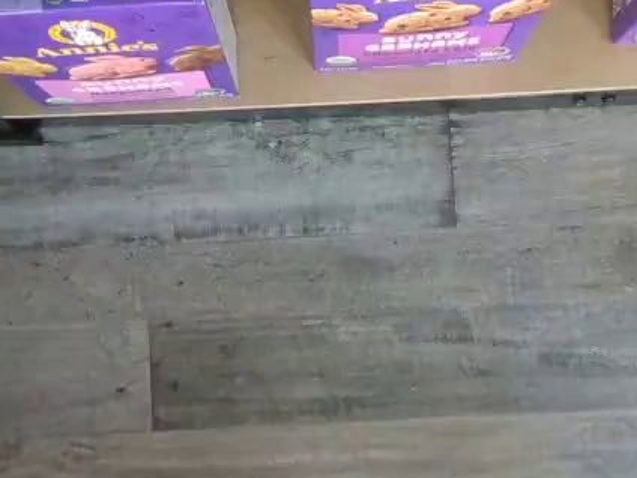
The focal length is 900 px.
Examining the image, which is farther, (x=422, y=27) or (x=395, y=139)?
(x=395, y=139)

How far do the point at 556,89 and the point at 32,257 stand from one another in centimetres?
41.0

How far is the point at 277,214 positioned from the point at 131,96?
15.4 centimetres

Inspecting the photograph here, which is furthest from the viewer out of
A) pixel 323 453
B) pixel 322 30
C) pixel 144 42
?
pixel 323 453

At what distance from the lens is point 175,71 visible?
0.552 meters

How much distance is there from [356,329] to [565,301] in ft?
0.515

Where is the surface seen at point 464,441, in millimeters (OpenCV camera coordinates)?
(109, 150, 677)

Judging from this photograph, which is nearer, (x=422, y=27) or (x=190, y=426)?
(x=422, y=27)

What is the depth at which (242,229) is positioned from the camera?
700 millimetres

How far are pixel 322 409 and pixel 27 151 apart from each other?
0.308 m

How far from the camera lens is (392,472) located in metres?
0.675

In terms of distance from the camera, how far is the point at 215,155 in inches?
27.88

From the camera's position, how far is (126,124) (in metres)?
0.714

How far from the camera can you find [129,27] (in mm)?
469

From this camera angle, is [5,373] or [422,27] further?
[5,373]

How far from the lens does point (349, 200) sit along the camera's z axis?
2.299ft

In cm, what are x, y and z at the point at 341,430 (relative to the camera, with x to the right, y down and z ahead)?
(1.8, 14.4, 68.0)

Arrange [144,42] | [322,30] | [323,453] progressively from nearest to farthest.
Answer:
[144,42] → [322,30] → [323,453]

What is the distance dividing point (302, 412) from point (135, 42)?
31.7cm

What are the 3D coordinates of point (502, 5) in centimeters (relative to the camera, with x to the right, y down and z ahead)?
(10.4, -13.2, 52.5)

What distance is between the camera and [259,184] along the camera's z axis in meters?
0.704

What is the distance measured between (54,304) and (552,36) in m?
0.416

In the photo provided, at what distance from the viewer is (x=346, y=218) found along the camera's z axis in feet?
2.294
